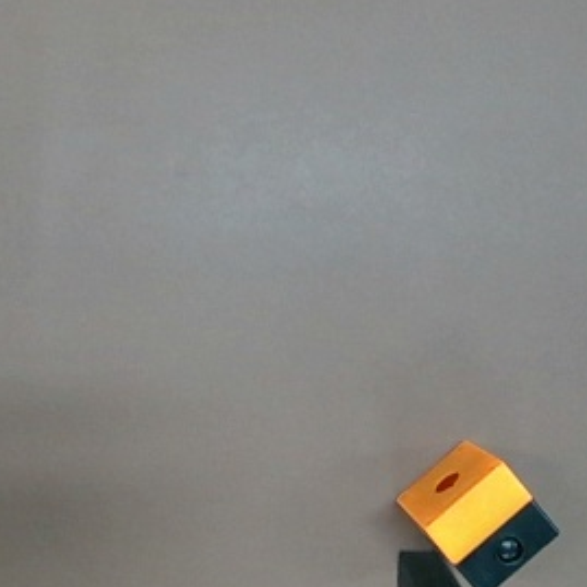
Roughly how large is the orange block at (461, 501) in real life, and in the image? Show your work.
True size ≈ 7.2 cm
Edges: (425, 533), (505, 465)
Size in the image = √((505 − 425)² + (533 − 465)²) = 105 px
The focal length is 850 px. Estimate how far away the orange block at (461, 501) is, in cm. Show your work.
Depth = focal length × true size / size in the image = 850 × 7.2 / 105 = 58.3 cm
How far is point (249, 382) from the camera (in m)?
0.637
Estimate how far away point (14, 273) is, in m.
0.627
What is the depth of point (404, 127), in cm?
64.2
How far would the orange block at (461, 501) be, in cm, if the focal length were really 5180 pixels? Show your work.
Depth = focal length × true size / size in the image = 5180 × 7.2 / 105 = 355.2 cm
